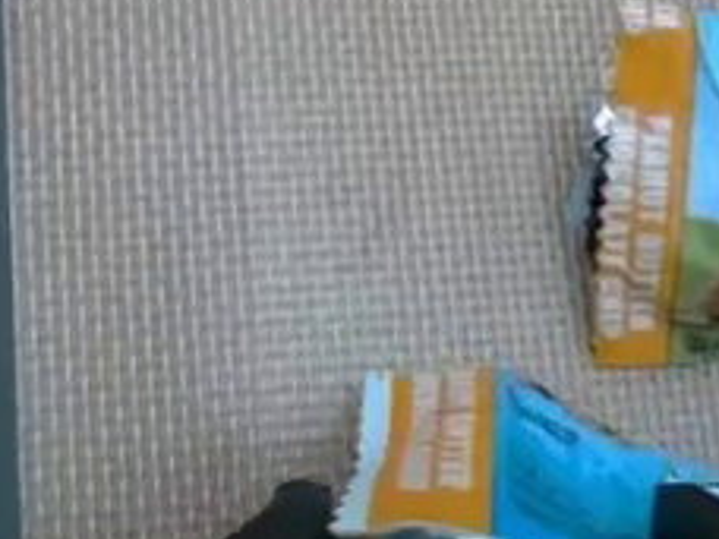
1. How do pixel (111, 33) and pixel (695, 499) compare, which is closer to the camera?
Pixel (695, 499)
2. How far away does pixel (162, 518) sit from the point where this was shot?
11 centimetres
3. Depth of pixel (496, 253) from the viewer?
12 centimetres
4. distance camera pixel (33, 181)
12 centimetres
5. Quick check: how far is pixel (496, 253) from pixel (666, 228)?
2 centimetres
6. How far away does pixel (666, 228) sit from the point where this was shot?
12 centimetres
